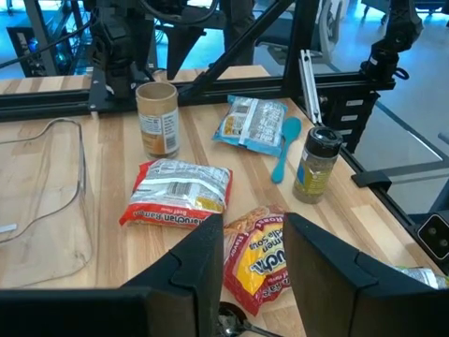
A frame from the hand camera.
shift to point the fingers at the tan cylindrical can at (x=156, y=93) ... left by 12.2 cm, then up by 1.1 cm
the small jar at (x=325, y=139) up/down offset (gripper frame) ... down by 3.6 cm
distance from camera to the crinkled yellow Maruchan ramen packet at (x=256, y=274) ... 29.7 cm
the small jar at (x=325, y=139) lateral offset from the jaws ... right by 10.8 cm
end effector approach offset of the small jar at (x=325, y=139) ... 27.4 cm
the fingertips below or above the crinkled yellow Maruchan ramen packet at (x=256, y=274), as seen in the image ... above
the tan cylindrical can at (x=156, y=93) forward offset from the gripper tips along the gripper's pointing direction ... 36.9 cm
